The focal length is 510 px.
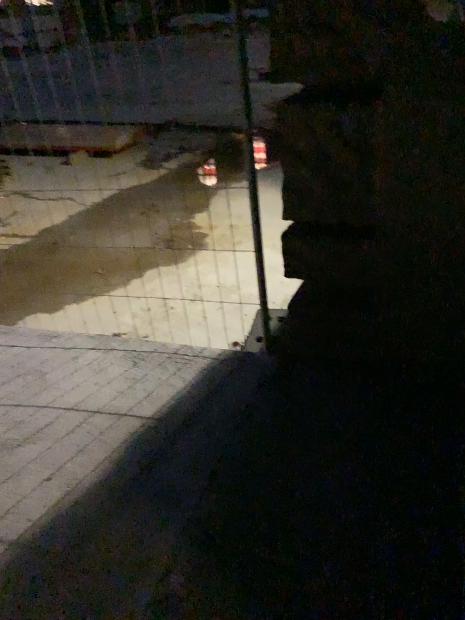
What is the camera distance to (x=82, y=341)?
2.73 meters

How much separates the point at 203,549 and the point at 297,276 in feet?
3.76

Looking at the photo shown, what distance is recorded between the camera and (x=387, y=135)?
1.73 meters

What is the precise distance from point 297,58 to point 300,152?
32 centimetres

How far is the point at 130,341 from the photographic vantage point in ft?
8.90

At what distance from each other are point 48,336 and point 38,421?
2.37 feet

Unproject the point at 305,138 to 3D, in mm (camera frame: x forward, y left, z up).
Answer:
(1885, -271, 606)

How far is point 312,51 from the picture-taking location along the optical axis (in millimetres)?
1719

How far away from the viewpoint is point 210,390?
2242mm

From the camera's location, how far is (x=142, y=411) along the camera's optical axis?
2.17m

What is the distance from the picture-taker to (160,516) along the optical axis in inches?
67.1

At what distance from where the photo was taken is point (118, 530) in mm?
1677

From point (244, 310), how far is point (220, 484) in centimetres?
180

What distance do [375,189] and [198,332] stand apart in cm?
167

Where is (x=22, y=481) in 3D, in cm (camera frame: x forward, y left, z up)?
(193, 79, -67)

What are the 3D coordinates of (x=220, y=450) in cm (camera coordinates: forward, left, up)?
(193, 4, -55)

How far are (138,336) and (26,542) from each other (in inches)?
61.0

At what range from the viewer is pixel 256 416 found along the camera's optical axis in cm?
206
